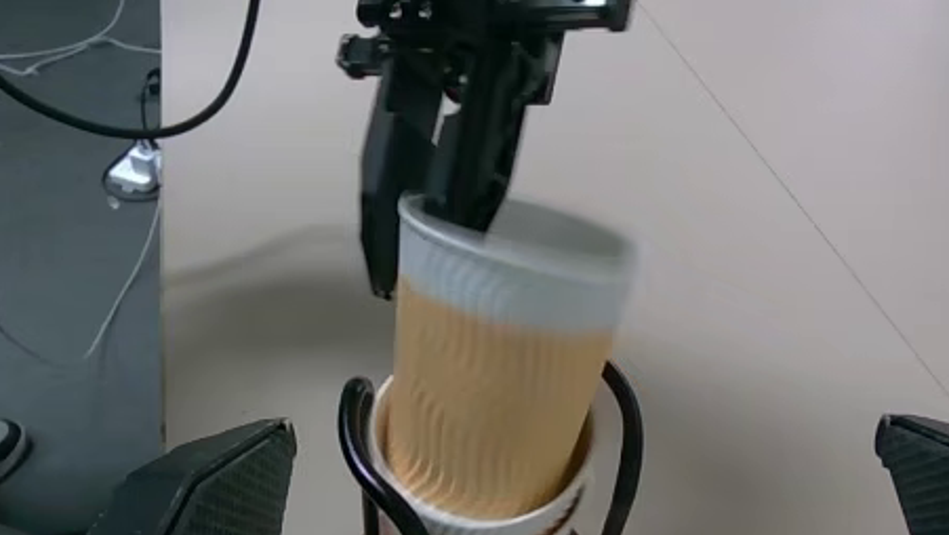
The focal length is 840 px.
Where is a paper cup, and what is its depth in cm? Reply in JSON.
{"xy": [508, 310], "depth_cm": 20.8}
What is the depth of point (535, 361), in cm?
21.7
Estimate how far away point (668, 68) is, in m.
0.624
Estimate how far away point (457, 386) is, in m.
0.224
